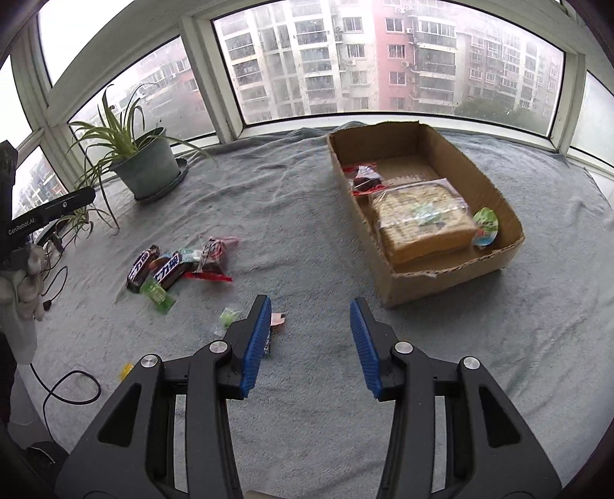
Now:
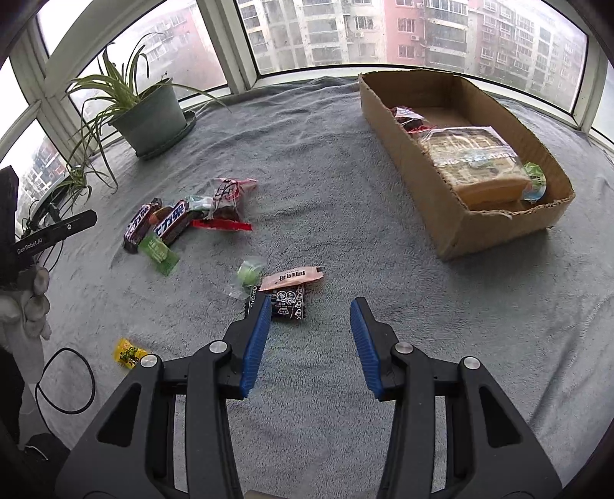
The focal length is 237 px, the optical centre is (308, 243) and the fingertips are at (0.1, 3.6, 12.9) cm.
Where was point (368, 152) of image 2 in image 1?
[332, 210]
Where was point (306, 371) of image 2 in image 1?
[271, 392]
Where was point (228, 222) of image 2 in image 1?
[213, 275]
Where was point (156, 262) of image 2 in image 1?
[156, 303]
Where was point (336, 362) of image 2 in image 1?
[294, 387]
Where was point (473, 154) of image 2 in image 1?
[420, 212]
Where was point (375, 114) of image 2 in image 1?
[338, 174]
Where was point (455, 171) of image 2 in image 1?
[400, 231]
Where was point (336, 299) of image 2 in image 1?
[295, 339]
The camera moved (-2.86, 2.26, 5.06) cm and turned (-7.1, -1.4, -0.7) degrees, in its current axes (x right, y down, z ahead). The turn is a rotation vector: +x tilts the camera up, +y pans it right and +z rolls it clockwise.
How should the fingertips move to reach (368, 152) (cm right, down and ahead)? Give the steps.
Match in image 1: (332, 210)
Lens distortion: too large to triangulate
Depth ≈ 25.2 cm
Right of the camera ≈ 6.8 cm
Down from the camera ≈ -10.4 cm
Offset = (right, down, depth) − fingertips = (6.8, -10.4, 25.2) − (0.1, 3.6, 12.9) = (6.7, -14.0, 12.3) cm
Between the fingers? no
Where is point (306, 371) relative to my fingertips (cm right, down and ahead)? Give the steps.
Match in image 1: (271, 392)
Lens distortion: too large to triangulate
Depth ≈ 14.7 cm
Right of the camera ≈ -0.1 cm
Down from the camera ≈ 8.9 cm
Offset = (right, down, depth) − fingertips = (-0.1, 8.9, 14.7) − (0.1, 3.6, 12.9) = (-0.2, 5.3, 1.8) cm
Between the fingers? no
